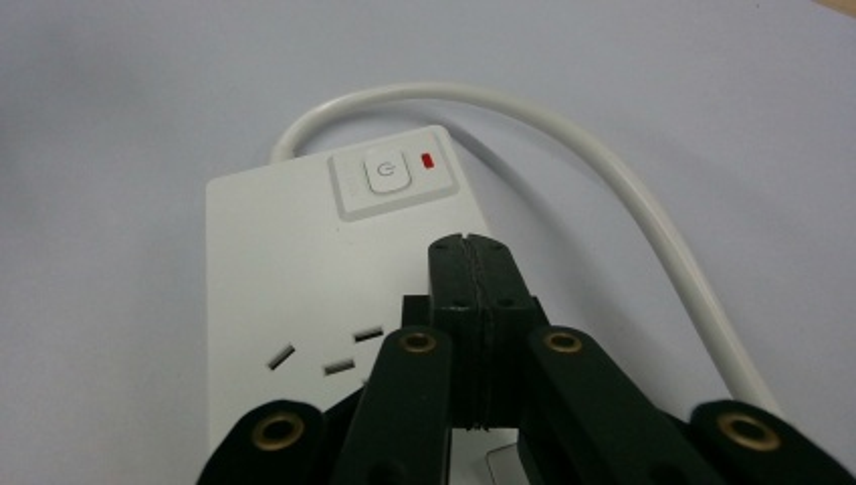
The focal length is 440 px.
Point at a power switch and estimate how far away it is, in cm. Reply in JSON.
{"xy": [388, 172], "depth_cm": 14.0}
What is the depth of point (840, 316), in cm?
13.5
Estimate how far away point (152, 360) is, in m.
0.139
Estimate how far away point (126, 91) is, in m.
0.211
